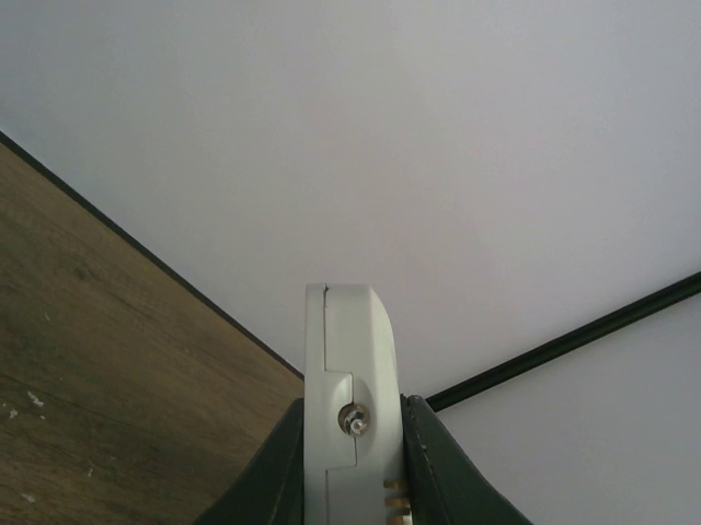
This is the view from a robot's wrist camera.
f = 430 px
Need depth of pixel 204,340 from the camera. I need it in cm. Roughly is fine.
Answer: 57 cm
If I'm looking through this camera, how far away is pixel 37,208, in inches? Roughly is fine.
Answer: 17 in
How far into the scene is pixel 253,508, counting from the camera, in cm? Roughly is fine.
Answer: 6 cm
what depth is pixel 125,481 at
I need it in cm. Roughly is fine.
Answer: 36 cm
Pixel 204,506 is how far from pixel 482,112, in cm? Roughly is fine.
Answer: 56 cm
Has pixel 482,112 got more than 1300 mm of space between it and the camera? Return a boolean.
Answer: false
